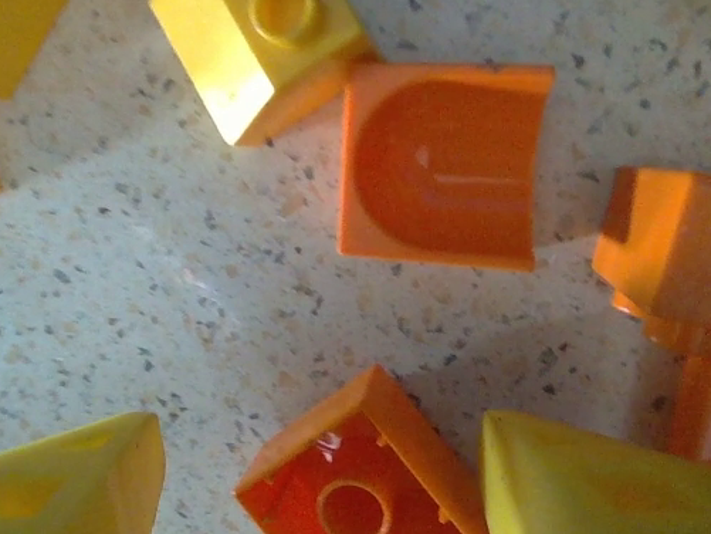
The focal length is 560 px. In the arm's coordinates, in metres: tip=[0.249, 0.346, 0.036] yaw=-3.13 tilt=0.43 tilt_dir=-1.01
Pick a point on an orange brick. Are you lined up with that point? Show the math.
Orange brick: pixel (365, 490)
Going straight down, the gripper lands at: (323, 430)
Gap right in the image: about 0.007 m
Gap up in the image: about -0.012 m
Image right, in the arm's axes = (cos(yaw), sin(yaw)) = (cos(-3.13), sin(-3.13)) = (-1.000, -0.012)
Image up, in the arm's axes = (-sin(yaw), cos(yaw)) = (0.012, -1.000)
Move = gap right * image right + gap up * image up = 0.007 * (-1.000, -0.012) + (-0.012) * (0.012, -1.000) = (-0.007, 0.012) m
New position = tip + move = (0.249, 0.346) + (-0.007, 0.012) = (0.242, 0.358) m
Length of the move = sqrt((-0.007)^2 + 0.012^2) = 0.014 m
Lined up (within 0.02 m)? 0.014 < 0.02, so yes
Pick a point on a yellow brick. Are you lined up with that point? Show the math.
Yellow brick: pixel (257, 16)
Going straight down, the gripper lands at: (323, 430)
Gap right in the image: about -0.005 m
Gap up in the image: about 0.066 m
Image right, in the arm's axes = (cos(yaw), sin(yaw)) = (cos(-3.13), sin(-3.13)) = (-1.000, -0.012)
Image up, in the arm's axes = (-sin(yaw), cos(yaw)) = (0.012, -1.000)
Move = gap right * image right + gap up * image up = -0.005 * (-1.000, -0.012) + 0.066 * (0.012, -1.000) = (0.006, -0.066) m
New position = tip + move = (0.249, 0.346) + (0.006, -0.066) = (0.255, 0.280) m
Length of the move = sqrt(0.006^2 + (-0.066)^2) = 0.066 m
Lined up (within 0.02 m)? 0.066 >= 0.02, so no
